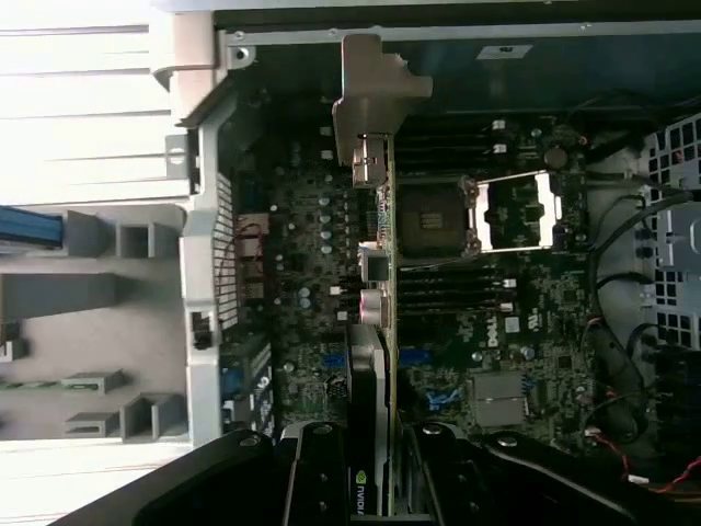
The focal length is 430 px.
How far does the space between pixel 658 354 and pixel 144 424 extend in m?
0.425

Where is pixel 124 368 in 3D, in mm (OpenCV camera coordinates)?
(-203, 91, 385)

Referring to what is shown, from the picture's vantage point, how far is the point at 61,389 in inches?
14.17

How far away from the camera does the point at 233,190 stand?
347 mm

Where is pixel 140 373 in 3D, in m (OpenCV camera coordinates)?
(-0.188, 0.095, 0.386)

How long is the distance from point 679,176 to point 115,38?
1.678ft

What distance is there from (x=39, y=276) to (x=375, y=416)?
26.7 cm

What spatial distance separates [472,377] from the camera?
1.238ft

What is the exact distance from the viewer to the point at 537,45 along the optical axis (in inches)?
10.27

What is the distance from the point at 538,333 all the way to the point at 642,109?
21.7 cm

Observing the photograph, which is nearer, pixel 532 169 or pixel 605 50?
pixel 605 50

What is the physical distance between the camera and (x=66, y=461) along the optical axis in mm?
386

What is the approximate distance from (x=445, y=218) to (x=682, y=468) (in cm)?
26.8

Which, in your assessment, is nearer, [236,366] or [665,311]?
[236,366]

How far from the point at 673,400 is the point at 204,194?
14.42 inches

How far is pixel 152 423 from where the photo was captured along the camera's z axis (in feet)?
1.213

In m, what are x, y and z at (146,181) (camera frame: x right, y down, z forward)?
(-0.186, -0.079, 0.393)

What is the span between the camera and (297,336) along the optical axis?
376 millimetres

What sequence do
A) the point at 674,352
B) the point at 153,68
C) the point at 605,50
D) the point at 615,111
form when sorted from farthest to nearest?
the point at 615,111, the point at 674,352, the point at 605,50, the point at 153,68

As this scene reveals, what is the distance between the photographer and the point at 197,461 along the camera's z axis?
89 mm

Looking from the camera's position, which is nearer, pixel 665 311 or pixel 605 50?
pixel 605 50

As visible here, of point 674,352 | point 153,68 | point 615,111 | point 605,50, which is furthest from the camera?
point 615,111

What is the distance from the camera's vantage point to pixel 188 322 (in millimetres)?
225
